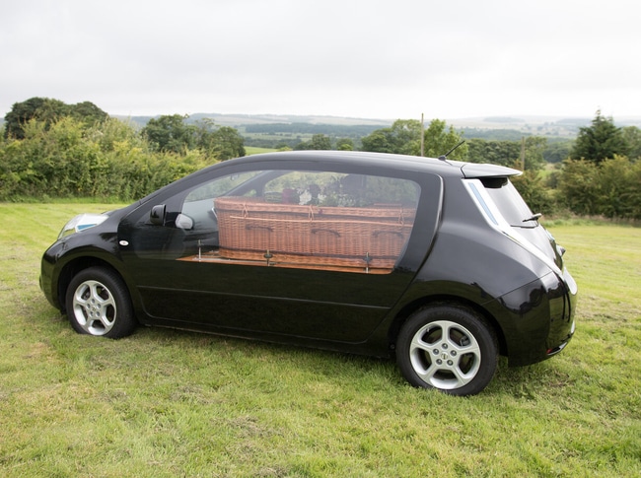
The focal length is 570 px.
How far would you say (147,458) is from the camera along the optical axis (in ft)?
9.86

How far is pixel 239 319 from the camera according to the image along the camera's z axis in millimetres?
4488

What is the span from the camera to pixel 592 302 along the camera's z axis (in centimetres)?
630

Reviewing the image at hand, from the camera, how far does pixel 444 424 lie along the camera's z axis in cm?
348

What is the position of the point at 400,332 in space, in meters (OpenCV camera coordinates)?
(0.56, 0.66, 4.02)

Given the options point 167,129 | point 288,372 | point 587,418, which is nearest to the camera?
point 587,418

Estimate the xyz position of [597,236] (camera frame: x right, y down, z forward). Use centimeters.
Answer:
(1220, -13, 2525)

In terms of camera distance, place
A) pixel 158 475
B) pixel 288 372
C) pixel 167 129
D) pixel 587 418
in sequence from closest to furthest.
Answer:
pixel 158 475
pixel 587 418
pixel 288 372
pixel 167 129

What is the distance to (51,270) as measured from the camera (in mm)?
5055

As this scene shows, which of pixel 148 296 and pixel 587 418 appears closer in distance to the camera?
pixel 587 418

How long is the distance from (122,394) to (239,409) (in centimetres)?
80

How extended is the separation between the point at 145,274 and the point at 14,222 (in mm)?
9165

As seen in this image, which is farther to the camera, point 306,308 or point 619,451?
point 306,308

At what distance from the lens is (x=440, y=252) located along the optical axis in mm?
3875

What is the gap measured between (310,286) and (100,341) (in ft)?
6.25

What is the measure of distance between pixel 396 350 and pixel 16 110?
5309 centimetres

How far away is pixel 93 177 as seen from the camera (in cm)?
1892

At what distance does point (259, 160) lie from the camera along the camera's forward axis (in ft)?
15.0

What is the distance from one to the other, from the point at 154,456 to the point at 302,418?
0.91 metres

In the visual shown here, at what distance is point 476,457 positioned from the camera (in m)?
3.11

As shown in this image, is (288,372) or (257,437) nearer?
(257,437)

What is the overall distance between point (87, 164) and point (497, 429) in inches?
694

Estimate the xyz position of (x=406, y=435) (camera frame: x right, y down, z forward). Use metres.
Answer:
(0.50, 1.15, 3.34)
